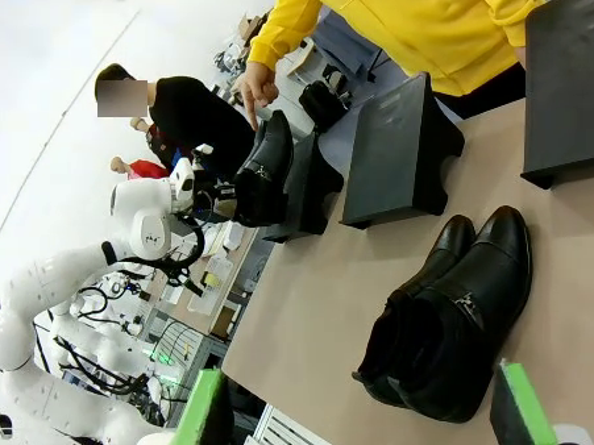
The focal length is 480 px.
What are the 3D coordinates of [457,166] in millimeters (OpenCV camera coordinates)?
(263, -95, 753)

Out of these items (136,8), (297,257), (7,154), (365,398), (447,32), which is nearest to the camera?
(365,398)

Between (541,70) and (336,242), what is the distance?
58.5 centimetres

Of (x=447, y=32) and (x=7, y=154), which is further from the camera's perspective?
(x=7, y=154)

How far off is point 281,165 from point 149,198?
31.5cm

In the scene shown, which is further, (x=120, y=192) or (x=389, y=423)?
(x=120, y=192)

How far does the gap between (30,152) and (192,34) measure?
7.564 ft

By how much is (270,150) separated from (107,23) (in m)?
4.768

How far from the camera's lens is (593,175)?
48.0 cm

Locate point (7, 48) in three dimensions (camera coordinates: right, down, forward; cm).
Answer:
(-316.7, -189.4, 426.7)

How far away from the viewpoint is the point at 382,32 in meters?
0.850

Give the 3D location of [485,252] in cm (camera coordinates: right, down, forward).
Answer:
(21.7, 3.3, 52.0)

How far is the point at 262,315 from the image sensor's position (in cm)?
116.3

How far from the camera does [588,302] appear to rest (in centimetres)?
42.0

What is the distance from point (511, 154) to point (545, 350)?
319 mm

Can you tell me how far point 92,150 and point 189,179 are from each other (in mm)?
4261

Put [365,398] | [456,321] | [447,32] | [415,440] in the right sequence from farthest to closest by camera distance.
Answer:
[447,32] > [365,398] > [415,440] > [456,321]

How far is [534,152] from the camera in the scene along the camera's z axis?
51.0 cm

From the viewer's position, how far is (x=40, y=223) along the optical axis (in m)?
4.430

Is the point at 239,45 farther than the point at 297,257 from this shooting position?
Yes

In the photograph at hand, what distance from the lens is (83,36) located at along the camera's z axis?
184.75 inches

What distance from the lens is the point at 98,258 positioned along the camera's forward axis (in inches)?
39.79

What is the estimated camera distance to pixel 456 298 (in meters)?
0.480
